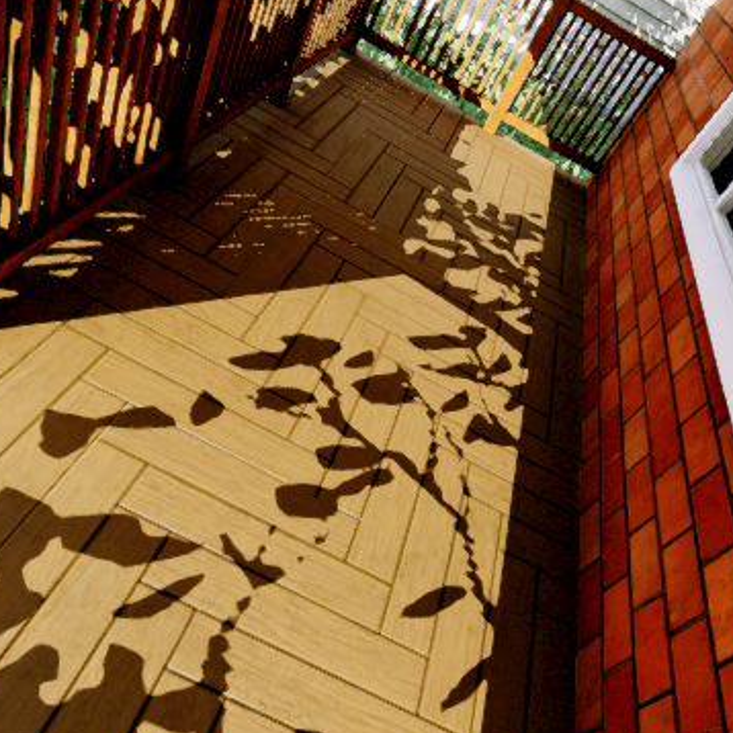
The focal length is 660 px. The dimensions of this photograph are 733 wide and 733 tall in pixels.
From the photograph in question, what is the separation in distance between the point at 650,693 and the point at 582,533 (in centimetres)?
70

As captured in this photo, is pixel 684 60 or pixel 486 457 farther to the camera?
pixel 684 60

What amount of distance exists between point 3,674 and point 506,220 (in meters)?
3.11

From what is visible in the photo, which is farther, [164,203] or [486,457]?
[164,203]

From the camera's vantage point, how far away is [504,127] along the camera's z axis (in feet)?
22.0

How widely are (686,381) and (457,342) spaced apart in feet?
2.97

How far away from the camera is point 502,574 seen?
1919 mm

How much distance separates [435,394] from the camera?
2356 mm

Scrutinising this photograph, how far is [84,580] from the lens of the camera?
4.78 ft

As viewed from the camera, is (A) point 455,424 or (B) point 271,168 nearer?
(A) point 455,424

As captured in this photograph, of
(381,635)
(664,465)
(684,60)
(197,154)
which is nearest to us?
(381,635)

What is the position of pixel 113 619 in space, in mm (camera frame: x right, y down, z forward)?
(-536, 541, 1425)

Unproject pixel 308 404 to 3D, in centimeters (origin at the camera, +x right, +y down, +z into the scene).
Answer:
(-18, 12, 207)

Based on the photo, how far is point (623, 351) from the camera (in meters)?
2.56

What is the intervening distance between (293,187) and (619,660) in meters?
2.24

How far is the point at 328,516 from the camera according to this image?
5.96 feet

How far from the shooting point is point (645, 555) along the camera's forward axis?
1746 millimetres

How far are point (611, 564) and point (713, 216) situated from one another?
4.56ft

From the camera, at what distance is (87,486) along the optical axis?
161 cm

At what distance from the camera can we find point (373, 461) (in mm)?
2019

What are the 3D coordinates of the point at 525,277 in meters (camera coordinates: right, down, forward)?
(0.80, -0.45, 3.25)

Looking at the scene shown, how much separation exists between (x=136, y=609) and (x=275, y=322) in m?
1.08

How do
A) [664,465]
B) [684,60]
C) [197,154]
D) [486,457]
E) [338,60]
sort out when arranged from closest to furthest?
[664,465]
[486,457]
[197,154]
[684,60]
[338,60]
